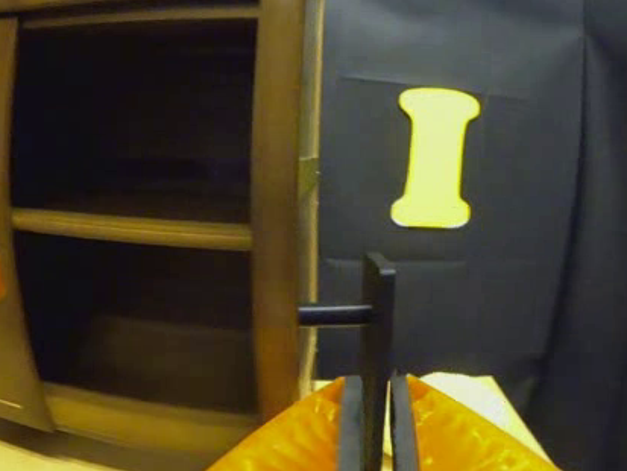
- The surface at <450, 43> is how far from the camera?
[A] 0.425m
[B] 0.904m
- B
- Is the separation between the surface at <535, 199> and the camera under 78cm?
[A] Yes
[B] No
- B
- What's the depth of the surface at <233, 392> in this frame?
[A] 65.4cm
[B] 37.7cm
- A
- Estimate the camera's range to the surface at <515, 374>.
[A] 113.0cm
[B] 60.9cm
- A
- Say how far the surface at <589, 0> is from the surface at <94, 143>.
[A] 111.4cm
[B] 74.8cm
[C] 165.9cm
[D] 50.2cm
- A
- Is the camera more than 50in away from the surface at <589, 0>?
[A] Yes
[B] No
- B
